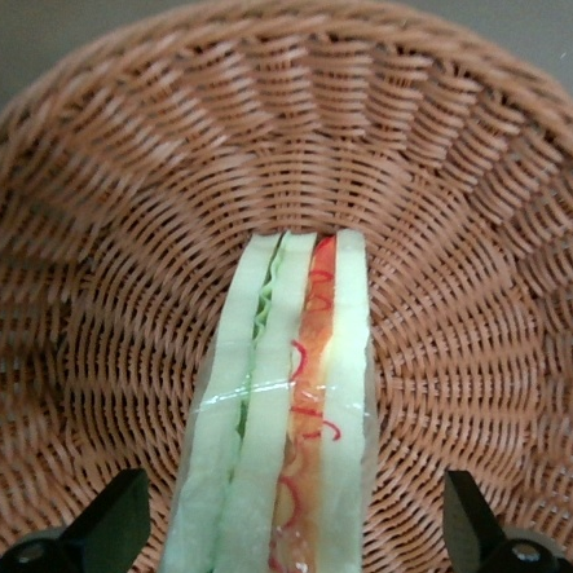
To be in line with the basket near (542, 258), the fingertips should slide 9.9 centimeters right.
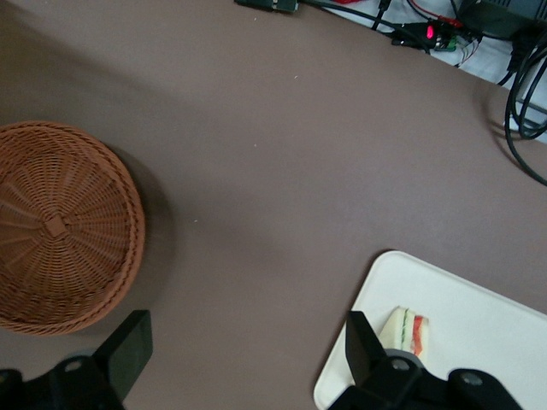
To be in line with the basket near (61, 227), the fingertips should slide 30.3 centimeters left.
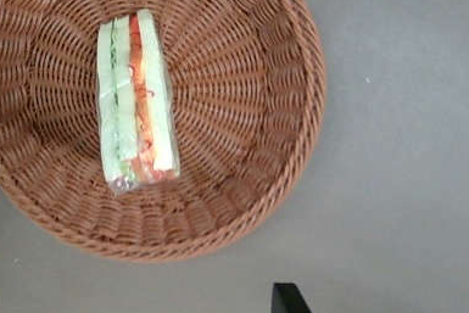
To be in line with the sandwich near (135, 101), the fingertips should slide 1.3 centimeters left.
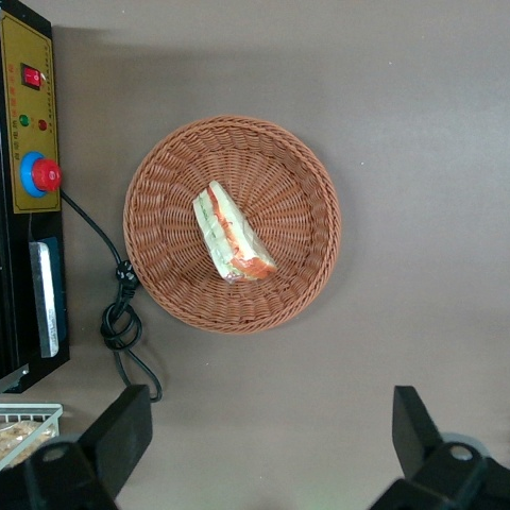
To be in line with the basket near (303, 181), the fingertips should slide 1.1 centimeters right.
